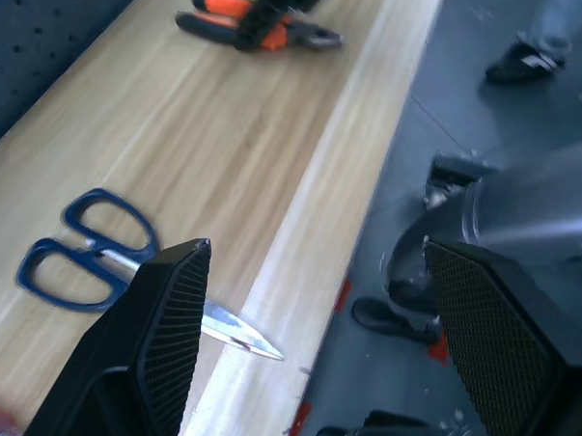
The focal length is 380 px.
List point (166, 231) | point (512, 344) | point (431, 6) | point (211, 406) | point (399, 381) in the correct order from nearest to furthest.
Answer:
point (512, 344) < point (211, 406) < point (166, 231) < point (431, 6) < point (399, 381)

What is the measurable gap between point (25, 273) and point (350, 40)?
33.4 centimetres

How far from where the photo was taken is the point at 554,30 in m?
1.163

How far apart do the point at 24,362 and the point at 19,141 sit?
0.176 metres

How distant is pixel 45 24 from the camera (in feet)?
1.018

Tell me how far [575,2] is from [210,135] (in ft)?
4.362

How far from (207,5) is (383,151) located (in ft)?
0.718

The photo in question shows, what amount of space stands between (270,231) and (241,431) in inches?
4.93

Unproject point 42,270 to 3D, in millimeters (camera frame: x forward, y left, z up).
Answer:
(253, 167, -35)

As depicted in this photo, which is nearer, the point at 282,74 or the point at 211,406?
the point at 211,406

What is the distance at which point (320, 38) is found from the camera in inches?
13.58

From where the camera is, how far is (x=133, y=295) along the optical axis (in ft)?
0.238

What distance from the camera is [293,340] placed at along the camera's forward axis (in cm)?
23.8

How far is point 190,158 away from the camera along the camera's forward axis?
0.298 metres

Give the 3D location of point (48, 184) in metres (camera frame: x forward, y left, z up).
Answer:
(0.284, 0.183, 0.025)

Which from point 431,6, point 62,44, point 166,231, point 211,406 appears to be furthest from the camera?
point 431,6

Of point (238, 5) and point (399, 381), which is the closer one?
point (238, 5)

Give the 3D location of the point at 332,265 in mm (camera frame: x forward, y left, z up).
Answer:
(261, -28, -32)

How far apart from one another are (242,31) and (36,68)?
179 millimetres

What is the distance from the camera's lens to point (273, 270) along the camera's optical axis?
258 mm

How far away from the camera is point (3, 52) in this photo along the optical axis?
0.285 meters

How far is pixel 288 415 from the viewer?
0.717 ft

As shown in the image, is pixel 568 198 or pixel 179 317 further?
pixel 568 198
